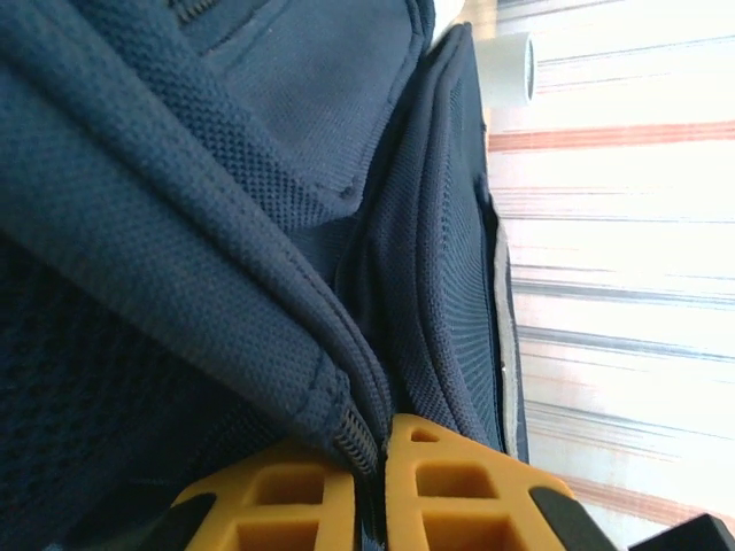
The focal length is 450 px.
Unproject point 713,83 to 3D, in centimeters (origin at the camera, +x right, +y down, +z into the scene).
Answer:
(43.9, -24.1, 56.0)

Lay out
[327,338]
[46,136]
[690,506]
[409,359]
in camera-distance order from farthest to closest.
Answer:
1. [690,506]
2. [409,359]
3. [327,338]
4. [46,136]

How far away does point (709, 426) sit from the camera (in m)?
0.58

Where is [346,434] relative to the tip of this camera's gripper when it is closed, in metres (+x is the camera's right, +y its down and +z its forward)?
(-0.004, -0.012, -0.029)

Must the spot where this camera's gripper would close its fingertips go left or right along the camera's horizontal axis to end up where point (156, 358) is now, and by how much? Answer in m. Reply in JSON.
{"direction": "left", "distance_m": 0.033}

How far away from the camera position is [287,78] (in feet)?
0.35

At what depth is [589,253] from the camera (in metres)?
0.63

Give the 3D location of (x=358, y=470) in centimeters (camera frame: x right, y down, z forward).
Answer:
(-0.1, 3.0, 6.9)

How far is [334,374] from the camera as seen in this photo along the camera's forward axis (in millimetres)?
64

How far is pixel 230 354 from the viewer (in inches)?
2.16

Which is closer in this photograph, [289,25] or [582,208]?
[289,25]

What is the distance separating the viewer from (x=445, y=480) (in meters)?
0.07

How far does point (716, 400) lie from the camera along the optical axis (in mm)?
572

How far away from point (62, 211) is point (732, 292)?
2.340ft

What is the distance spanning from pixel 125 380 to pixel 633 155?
693 millimetres

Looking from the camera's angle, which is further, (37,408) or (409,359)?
(409,359)

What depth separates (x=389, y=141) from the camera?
13.5 centimetres

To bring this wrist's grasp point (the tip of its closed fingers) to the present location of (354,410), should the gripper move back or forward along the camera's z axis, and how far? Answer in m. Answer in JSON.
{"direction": "back", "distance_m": 0.026}

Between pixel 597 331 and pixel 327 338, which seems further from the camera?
pixel 597 331

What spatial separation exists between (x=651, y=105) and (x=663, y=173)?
9.3 cm

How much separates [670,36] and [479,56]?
1.012ft

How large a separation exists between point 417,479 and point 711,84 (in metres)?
0.71

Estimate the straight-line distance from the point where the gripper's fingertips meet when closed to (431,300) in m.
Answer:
0.03

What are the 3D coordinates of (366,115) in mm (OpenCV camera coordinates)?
(1, -46, 130)

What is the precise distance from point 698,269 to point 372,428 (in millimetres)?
663

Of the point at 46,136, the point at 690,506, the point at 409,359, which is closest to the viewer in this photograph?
the point at 46,136

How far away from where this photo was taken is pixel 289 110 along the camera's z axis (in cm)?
10.2
